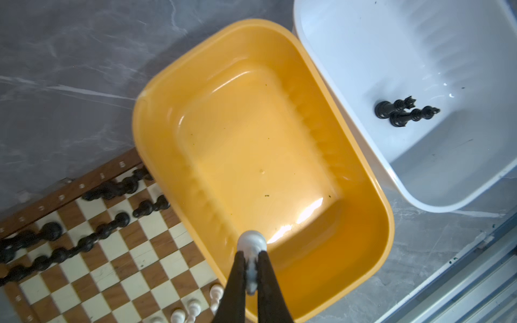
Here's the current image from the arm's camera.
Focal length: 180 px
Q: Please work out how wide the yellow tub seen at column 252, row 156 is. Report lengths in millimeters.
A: 162 mm
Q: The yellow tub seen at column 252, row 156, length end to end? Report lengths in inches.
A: 9.6 in
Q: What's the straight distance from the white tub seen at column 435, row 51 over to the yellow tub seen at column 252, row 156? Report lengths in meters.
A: 0.246 m
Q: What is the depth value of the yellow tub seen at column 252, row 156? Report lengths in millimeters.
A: 220 mm
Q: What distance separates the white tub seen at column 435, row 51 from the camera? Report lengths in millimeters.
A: 214 mm
